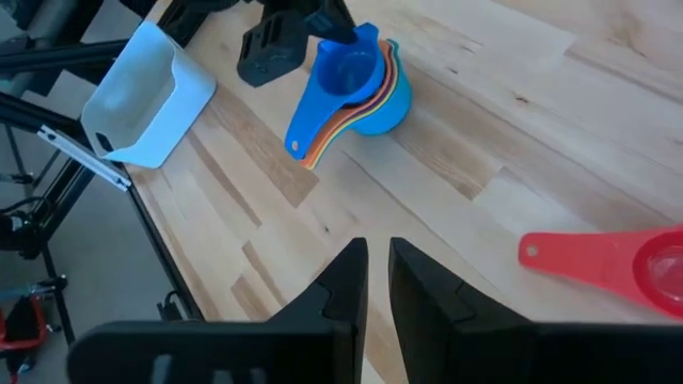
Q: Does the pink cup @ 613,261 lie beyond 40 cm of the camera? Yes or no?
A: No.
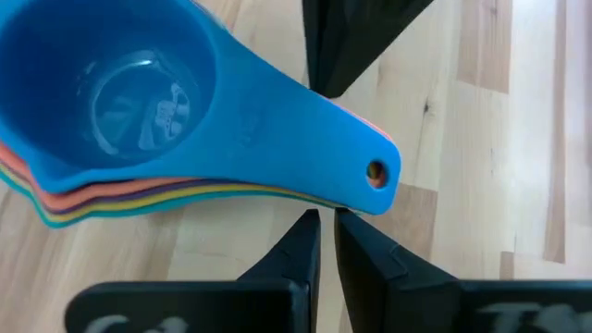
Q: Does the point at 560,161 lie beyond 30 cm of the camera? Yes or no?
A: No.
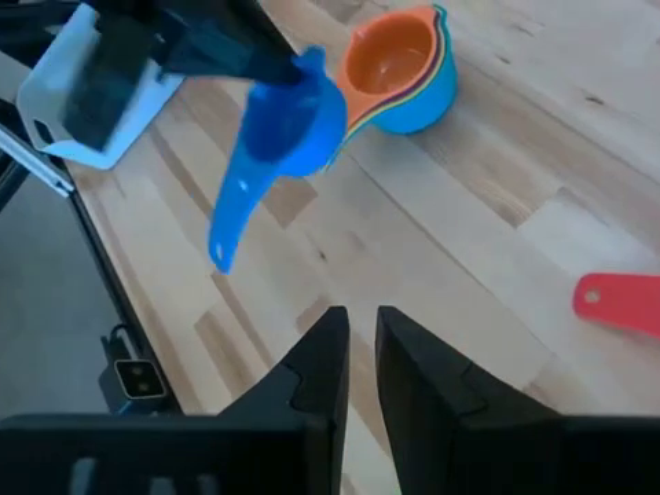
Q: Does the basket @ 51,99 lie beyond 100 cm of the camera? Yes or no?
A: No.
